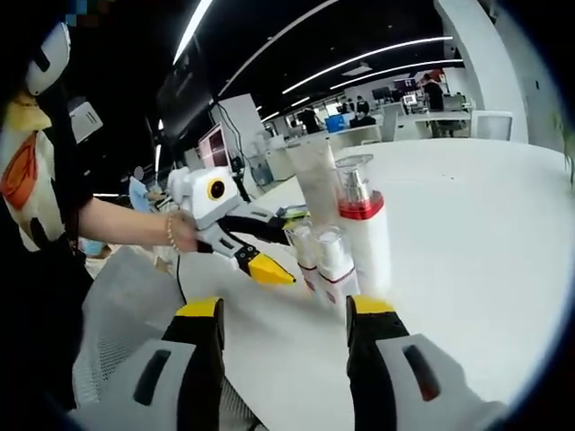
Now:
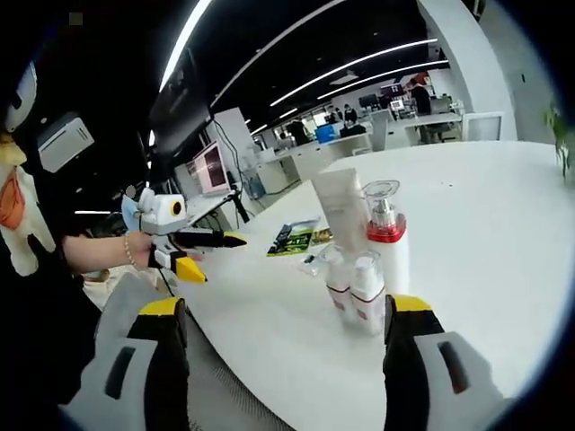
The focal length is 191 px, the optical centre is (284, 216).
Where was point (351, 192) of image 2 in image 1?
[325, 166]
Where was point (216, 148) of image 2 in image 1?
[219, 131]
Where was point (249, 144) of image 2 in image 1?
[259, 130]
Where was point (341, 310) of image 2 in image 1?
[312, 291]
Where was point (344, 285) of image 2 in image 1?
[312, 263]
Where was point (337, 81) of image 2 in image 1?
[350, 72]
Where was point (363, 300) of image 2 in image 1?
[329, 280]
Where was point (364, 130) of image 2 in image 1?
[374, 122]
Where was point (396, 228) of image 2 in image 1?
[369, 204]
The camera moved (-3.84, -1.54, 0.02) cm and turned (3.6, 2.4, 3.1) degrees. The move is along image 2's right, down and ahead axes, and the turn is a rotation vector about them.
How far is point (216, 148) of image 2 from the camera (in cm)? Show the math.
In image 1: (219, 131)
Lens distortion: too large to triangulate
Estimated depth ~ 76.0 cm
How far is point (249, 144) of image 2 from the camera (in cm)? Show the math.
In image 1: (259, 130)
Lens distortion: too large to triangulate
Estimated depth ~ 429.9 cm
